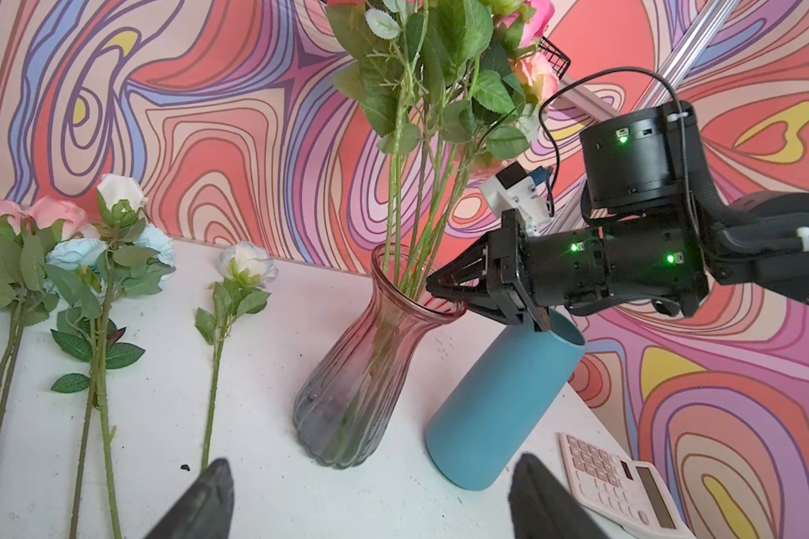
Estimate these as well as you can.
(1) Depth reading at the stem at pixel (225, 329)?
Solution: Approx. 499 mm
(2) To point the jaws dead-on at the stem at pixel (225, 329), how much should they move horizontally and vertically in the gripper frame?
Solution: Left: 179 mm, down: 215 mm
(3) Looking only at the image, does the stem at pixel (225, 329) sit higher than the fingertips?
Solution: Yes
